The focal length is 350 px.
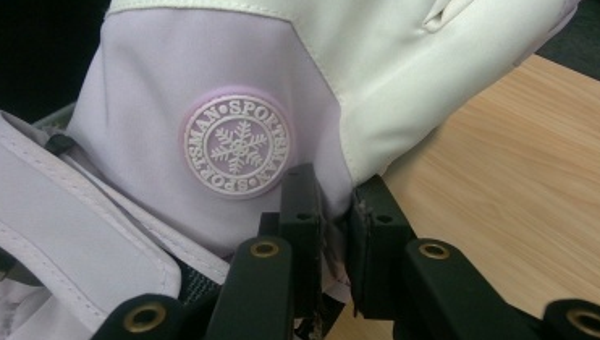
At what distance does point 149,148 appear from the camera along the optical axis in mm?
92

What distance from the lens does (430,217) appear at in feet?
0.89

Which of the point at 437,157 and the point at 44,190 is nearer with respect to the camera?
the point at 44,190

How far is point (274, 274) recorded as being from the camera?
0.06m

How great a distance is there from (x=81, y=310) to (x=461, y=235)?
9.78 inches

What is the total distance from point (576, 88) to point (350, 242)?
0.36 meters

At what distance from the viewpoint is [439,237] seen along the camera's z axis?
0.858 ft

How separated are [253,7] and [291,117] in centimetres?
2.8

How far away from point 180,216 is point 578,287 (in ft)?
0.87

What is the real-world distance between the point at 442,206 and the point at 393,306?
216 millimetres

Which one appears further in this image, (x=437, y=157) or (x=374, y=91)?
(x=437, y=157)

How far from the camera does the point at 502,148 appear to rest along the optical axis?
30.3 cm

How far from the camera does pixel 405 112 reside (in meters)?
0.09

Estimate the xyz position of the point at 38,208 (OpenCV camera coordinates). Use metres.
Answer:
(-0.068, 0.010, 0.089)

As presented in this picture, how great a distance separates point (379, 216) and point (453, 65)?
3.9 cm

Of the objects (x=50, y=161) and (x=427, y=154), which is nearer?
(x=50, y=161)

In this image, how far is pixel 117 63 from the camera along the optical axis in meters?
0.09

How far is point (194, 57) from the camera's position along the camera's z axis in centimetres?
8.4

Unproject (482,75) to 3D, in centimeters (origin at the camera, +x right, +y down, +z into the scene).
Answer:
(4.4, -2.3, 8.6)

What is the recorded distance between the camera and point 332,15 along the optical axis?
0.283 ft

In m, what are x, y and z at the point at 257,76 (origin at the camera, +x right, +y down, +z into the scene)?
(-0.010, -0.023, 0.087)
